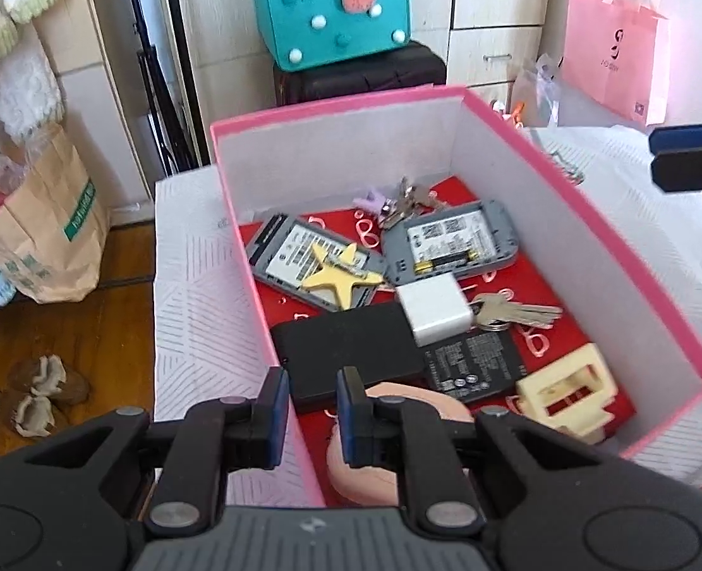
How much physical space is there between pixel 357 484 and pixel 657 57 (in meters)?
1.08

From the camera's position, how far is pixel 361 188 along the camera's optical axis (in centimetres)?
38.8

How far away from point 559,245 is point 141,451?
29.4cm

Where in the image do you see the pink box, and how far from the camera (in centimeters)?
[595,219], 26.2 centimeters

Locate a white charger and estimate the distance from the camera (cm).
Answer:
(433, 308), 31.0 cm

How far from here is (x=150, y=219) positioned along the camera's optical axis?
1.31m

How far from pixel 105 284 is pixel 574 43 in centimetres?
141.3

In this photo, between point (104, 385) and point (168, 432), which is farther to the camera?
point (104, 385)

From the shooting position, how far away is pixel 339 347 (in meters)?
0.30

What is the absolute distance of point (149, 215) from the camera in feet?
4.28

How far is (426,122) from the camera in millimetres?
368

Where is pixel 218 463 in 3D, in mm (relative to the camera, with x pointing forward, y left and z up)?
(75, 22, -31)

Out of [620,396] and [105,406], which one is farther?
[105,406]

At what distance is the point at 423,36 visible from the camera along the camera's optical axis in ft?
3.68

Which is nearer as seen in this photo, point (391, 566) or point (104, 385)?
point (391, 566)

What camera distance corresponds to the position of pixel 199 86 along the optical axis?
997mm

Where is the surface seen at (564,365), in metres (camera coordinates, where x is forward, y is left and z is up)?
(0.254, -0.125, -0.047)

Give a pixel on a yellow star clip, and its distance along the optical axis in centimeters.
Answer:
[344, 276], 33.4 centimeters

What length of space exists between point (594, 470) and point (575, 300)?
257 millimetres

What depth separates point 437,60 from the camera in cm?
95.7
